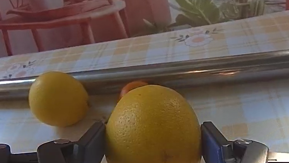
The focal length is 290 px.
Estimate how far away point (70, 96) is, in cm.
26.2
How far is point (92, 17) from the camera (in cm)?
74.2
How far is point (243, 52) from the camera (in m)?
0.330
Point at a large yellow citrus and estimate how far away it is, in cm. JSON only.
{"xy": [153, 138], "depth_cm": 11.5}
